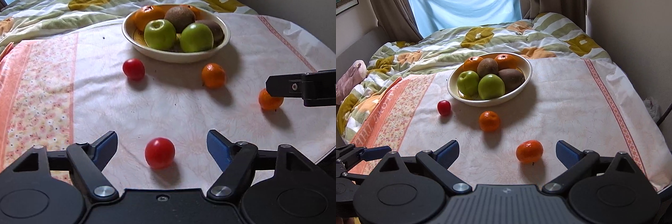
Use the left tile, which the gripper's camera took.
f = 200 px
Q1. To pick up the red tomato @ x=160, y=153, how wide is it across?
a. 1.9 in
b. 4.0 in
c. 1.3 in
d. 2.7 in
A1. c

Q2. the depth at the cream bowl @ x=139, y=47?
a. 24.5 in
b. 8.3 in
c. 11.9 in
d. 17.1 in
A2. c

Q3. I want to know how far the mandarin @ x=214, y=75 is from the camera.
a. 10.8 in
b. 7.0 in
A3. a

Q4. Which one is deeper in the image, the patterned duvet @ x=33, y=11 or the floral tablecloth @ x=41, y=91?
a. the patterned duvet
b. the floral tablecloth
A4. a

